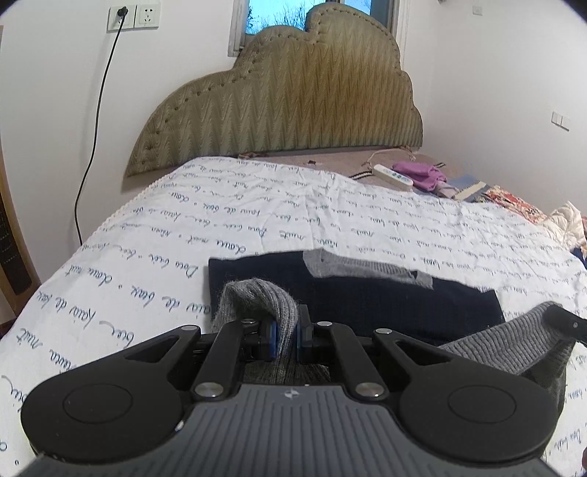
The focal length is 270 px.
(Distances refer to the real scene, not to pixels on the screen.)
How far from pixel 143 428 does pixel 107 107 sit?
0.904 m

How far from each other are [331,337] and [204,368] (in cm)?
4.9

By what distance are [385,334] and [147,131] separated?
2.935 ft

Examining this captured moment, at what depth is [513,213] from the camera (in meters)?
0.721

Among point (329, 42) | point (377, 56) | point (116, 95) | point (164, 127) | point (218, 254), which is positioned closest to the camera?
point (218, 254)

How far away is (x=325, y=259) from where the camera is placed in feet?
1.393

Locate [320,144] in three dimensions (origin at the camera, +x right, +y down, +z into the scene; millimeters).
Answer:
(147, -492, 1260)

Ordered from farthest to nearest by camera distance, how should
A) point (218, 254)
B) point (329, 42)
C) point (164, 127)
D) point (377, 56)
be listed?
point (377, 56)
point (329, 42)
point (164, 127)
point (218, 254)

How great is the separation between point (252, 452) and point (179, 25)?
3.375 ft

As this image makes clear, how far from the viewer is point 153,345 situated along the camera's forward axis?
82mm

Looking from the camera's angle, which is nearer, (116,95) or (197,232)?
(197,232)

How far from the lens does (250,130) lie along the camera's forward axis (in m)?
0.971

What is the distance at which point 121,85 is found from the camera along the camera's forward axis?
2.009ft

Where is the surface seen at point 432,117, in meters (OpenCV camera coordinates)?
(1.210, -1.093, 1.905)

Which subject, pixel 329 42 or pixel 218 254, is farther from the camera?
pixel 329 42

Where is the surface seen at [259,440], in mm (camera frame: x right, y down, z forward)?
(-6, 37, 43)

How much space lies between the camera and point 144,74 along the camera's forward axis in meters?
0.646

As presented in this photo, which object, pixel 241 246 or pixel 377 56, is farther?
pixel 377 56

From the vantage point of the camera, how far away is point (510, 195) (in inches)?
46.20

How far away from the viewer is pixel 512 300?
384 millimetres

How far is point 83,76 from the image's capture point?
1.668 ft

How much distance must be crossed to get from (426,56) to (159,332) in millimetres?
2395

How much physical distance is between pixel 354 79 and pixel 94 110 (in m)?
1.176
